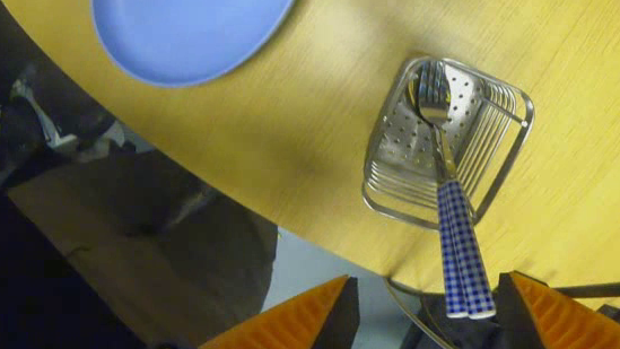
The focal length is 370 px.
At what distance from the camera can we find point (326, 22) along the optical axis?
26.2cm

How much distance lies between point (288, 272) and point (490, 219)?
0.95m

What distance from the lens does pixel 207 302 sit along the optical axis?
0.39 meters

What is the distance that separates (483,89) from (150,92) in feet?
0.96

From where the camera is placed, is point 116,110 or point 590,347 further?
point 116,110

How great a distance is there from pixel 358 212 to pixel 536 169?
0.533ft

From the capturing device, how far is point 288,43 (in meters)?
0.28

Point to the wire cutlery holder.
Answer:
[497, 141]

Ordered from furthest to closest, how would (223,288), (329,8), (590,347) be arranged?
(223,288) → (329,8) → (590,347)

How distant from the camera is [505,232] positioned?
30.2 cm

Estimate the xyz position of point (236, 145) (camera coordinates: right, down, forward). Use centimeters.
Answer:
(-6.5, -2.7, 32.0)

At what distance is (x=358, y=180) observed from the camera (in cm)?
30.9

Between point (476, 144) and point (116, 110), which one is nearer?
point (476, 144)

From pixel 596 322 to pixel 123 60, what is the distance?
1.219ft

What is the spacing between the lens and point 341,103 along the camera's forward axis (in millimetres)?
286

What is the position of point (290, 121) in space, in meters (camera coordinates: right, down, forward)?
(-0.017, -0.049, 0.301)

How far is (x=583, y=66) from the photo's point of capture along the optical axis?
22.7 cm

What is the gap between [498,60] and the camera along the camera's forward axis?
0.800 ft
